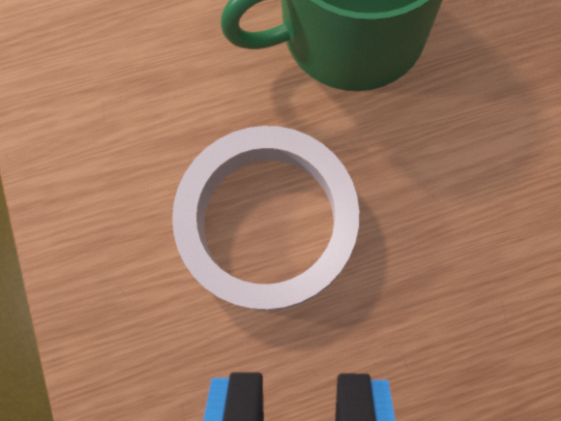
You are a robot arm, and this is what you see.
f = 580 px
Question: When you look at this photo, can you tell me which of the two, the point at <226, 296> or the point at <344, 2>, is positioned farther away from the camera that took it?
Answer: The point at <344, 2>.

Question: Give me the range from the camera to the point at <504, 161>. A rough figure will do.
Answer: ~340 millimetres.

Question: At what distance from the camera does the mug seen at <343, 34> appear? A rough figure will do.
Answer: ~291 millimetres.

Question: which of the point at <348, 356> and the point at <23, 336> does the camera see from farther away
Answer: The point at <23, 336>.

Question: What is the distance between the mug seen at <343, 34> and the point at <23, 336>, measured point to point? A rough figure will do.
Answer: ~1199 millimetres.

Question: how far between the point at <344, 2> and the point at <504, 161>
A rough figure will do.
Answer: ~139 millimetres.

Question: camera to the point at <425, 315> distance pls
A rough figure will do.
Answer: ~324 millimetres.

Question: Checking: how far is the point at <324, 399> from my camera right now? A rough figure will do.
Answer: ~317 millimetres.

